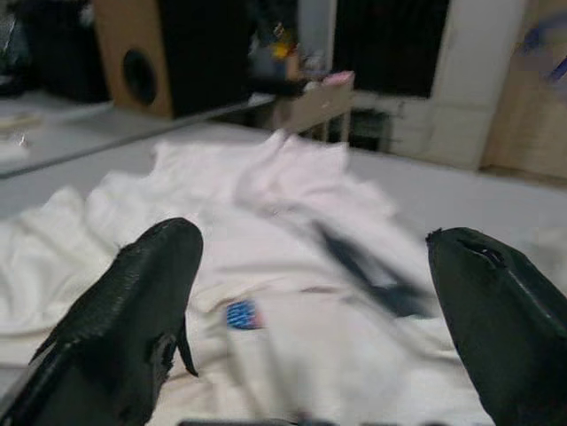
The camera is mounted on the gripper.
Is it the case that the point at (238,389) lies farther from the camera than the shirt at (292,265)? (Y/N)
N
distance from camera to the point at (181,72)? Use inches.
30 inches
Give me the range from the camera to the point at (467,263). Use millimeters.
80 millimeters
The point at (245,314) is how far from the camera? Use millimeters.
219 millimeters
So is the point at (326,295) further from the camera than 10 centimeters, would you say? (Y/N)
Y
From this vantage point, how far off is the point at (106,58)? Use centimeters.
84 centimeters
